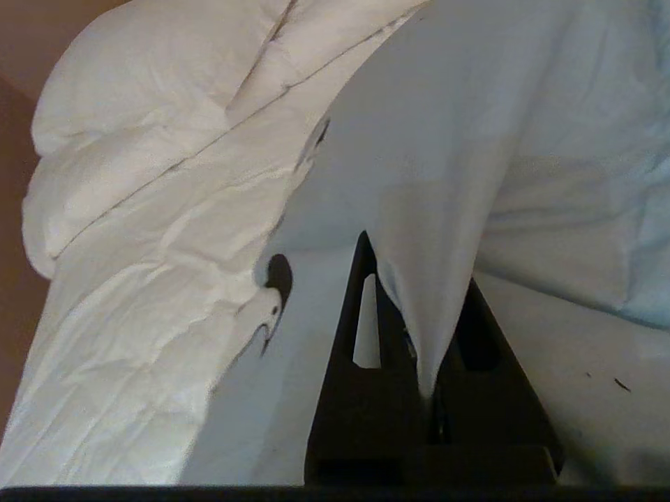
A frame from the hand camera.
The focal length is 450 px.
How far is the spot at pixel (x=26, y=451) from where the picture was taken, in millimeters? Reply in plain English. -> The depth is 821 mm.
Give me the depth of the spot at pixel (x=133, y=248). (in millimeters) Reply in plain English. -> The camera is 975 mm from the spot at pixel (x=133, y=248).
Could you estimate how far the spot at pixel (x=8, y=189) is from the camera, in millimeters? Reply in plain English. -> Roughly 1981 mm from the viewpoint.
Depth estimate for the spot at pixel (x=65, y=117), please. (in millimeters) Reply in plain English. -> Depth: 1172 mm.
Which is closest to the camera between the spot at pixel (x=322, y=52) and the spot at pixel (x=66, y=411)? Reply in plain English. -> Looks like the spot at pixel (x=66, y=411).
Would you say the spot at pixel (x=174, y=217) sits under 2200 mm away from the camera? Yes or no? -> Yes.
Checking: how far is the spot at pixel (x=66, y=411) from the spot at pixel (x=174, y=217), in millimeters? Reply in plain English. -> About 401 mm, straight-line.
